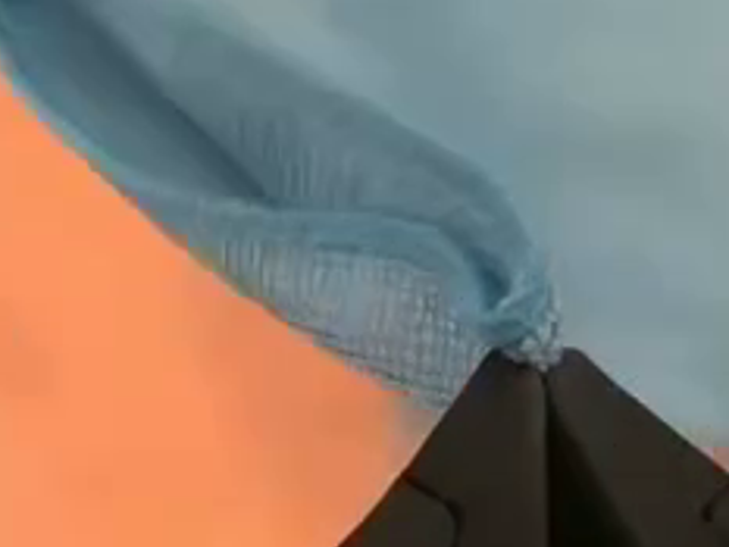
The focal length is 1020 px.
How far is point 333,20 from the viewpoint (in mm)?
252

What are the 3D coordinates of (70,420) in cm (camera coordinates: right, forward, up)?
(-6.9, 25.0, -3.4)

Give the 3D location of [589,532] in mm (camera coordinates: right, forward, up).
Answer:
(18, 80, -20)

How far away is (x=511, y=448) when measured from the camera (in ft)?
0.262

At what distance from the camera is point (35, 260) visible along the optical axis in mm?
268

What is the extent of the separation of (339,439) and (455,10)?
104 millimetres

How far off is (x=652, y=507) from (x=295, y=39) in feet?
0.646

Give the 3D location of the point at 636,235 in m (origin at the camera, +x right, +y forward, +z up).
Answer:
(0.057, 0.208, 0.008)

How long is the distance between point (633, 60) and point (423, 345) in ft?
0.362

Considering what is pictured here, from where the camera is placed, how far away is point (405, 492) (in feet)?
0.241

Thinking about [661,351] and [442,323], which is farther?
[661,351]

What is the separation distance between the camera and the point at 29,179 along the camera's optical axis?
0.277 metres

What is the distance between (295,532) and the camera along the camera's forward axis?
0.220 m

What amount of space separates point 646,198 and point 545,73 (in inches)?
1.54

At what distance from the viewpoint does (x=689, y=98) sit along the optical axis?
21.2cm

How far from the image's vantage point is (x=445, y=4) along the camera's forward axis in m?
0.243

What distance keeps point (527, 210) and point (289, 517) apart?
0.083m

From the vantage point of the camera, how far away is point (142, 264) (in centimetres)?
25.4

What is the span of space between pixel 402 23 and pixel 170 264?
0.081 m
